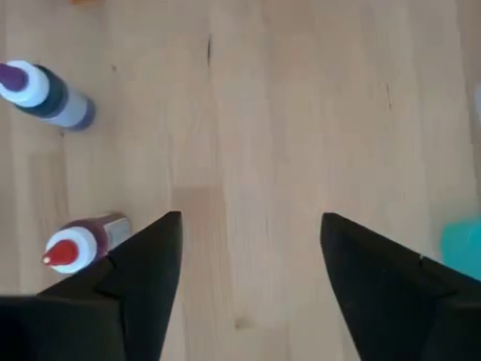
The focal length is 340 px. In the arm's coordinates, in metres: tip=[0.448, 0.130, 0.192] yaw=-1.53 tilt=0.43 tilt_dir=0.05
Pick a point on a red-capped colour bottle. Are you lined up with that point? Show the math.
Red-capped colour bottle: pixel (90, 236)
Where the gripper would land: (236, 207)
Offset right in the image ≈ -0.098 m
Offset up in the image ≈ -0.016 m
Image right, in the arm's axes = (cos(yaw), sin(yaw)) = (cos(-1.53), sin(-1.53)) = (0.041, -0.999)
Image up, in the arm's axes = (-sin(yaw), cos(yaw)) = (0.999, 0.041)
Move = offset right * image right + offset up * image up = -0.098 * (0.041, -0.999) + (-0.016) * (0.999, 0.041) = (-0.020, 0.097) m
New position = tip + move = (0.448, 0.130) + (-0.020, 0.097) = (0.428, 0.227) m
Length of the move = sqrt((-0.020)^2 + 0.097^2) = 0.099 m
Lined up (within 0.02 m)? 0.099 >= 0.02, so no
